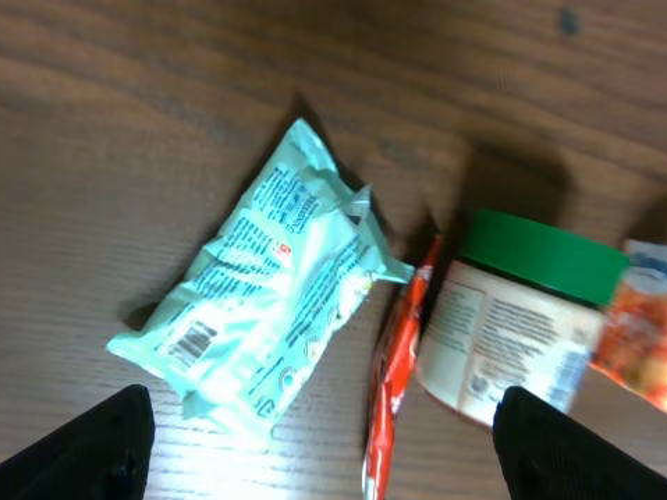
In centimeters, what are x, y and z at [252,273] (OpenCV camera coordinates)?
(-3.5, 1.0, 19.3)

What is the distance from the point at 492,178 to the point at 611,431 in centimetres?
17.2

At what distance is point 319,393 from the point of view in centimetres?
23.0

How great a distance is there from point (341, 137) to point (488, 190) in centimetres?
7.8

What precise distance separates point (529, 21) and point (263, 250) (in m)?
0.164

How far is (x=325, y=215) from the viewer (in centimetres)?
18.8

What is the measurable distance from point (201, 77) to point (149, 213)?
0.208ft

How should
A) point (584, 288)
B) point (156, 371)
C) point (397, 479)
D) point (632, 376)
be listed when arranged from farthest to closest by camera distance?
point (397, 479), point (632, 376), point (156, 371), point (584, 288)

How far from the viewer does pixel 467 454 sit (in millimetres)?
254

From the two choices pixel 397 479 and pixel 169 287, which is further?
pixel 397 479

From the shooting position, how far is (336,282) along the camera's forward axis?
0.616 ft

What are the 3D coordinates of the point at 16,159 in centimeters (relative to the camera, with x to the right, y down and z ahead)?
(-13.4, -3.8, 18.5)

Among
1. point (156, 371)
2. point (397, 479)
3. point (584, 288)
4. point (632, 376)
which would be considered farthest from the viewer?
point (397, 479)

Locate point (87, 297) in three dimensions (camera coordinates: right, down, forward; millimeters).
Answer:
(-112, 21, 201)

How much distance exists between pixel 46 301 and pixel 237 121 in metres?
0.117

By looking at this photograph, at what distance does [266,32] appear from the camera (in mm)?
194

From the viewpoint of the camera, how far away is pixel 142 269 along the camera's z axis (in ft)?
0.666

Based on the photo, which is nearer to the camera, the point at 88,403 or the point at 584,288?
the point at 584,288

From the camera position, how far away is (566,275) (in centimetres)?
17.0

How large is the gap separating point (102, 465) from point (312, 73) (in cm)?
17.2

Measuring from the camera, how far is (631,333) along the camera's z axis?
22.8 cm

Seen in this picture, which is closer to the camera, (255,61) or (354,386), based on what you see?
(255,61)

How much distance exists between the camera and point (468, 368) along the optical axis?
0.179 meters
